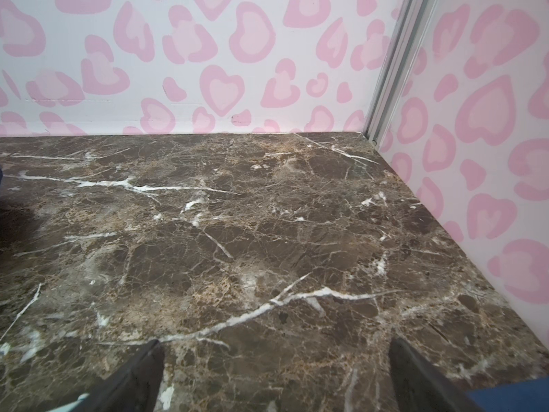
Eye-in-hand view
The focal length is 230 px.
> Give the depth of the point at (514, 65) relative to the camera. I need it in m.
0.254
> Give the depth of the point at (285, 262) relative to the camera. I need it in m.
0.228
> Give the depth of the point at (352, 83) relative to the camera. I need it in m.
0.420
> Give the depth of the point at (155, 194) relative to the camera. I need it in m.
0.283
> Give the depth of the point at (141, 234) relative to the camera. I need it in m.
0.239
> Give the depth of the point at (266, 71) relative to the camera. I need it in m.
0.386
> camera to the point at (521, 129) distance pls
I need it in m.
0.251
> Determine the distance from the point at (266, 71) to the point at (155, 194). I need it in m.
0.258
